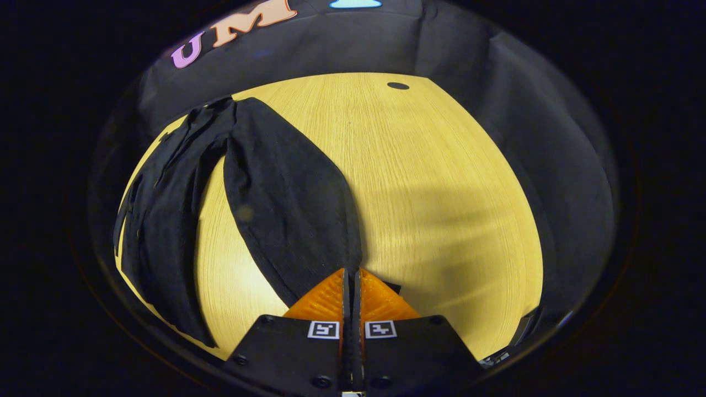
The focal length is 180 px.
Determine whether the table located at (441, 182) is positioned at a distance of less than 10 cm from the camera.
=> no
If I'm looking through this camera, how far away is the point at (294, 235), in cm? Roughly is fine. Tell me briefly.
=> From the viewpoint of this photo, the point at (294, 235) is 17 cm away.
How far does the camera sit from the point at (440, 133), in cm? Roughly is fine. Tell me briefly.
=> Seen from the camera, the point at (440, 133) lies at a depth of 25 cm.
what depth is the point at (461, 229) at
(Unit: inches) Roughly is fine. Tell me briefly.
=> The distance between the lens and the point at (461, 229) is 7 in.
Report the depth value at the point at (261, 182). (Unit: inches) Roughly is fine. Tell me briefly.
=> Relative to the camera, the point at (261, 182) sits at a depth of 8 in.
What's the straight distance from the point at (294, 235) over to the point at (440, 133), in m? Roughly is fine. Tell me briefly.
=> Measured in 3D, the distance from the point at (294, 235) to the point at (440, 133) is 0.29 m.
